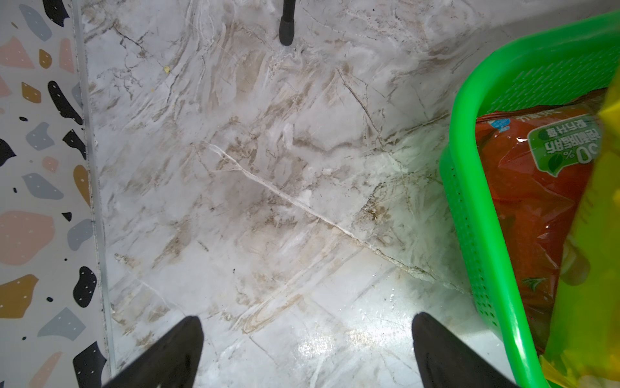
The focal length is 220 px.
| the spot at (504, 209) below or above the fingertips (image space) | Above |
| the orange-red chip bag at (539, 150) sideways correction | Right: 18.5 cm |
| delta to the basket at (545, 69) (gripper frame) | Right: 18.0 cm / up: 9.8 cm / forward: 12.5 cm |
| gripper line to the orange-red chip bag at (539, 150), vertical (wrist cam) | Up: 4.5 cm |
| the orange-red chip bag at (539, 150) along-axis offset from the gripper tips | 10.8 cm |
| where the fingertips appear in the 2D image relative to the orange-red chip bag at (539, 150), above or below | Below |
